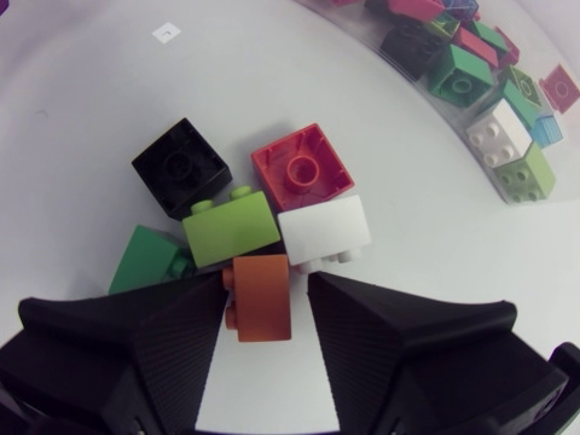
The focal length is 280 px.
Seen from the camera, the spot at pixel (371, 76) lies at a depth of 14.5 cm.
The dark orange brick at pixel (261, 297) is at a depth of 11.8 cm.
Of the spot at pixel (236, 58) and the spot at pixel (173, 261), nearest the camera position is the spot at pixel (173, 261).
The lime brick at pixel (231, 230) has a depth from the camera of 9.5 cm.
In camera coordinates, the spot at pixel (92, 133) has a depth of 12.6 cm.
